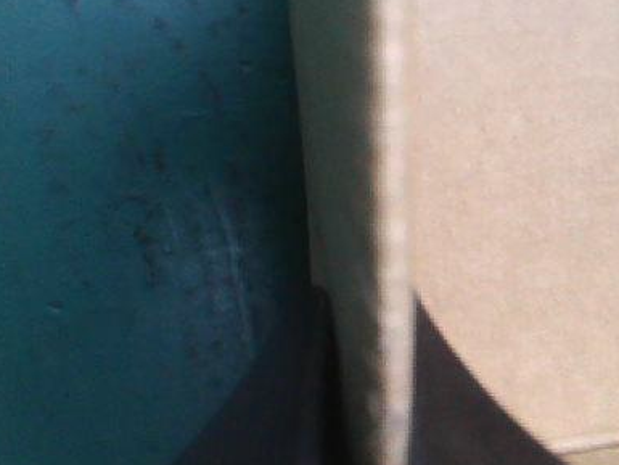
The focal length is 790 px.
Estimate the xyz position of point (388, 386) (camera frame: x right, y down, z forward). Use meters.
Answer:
(0.008, 0.016, 0.086)

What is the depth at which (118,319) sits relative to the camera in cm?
20.4

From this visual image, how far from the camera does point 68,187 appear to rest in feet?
0.63

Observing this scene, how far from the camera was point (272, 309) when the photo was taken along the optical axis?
0.21m

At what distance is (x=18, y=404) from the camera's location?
0.681 feet

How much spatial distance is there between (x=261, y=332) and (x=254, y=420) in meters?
0.13

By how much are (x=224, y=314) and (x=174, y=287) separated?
15mm

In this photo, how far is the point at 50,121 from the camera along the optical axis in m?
0.19

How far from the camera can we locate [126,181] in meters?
0.19

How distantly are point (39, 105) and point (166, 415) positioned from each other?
0.279ft

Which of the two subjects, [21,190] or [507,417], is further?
[21,190]

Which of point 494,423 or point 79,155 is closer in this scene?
point 494,423

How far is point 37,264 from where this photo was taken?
0.20 m

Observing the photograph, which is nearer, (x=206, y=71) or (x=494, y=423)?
(x=494, y=423)

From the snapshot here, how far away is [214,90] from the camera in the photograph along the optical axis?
191 millimetres

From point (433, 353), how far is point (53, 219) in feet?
0.42

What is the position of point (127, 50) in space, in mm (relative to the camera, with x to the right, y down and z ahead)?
(-43, -43, 185)

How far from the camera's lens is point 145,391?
21.1cm

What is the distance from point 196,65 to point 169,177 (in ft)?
0.09

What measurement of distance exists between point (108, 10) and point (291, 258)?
0.08 m

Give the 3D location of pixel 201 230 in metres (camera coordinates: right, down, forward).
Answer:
(-0.027, -0.001, 0.201)
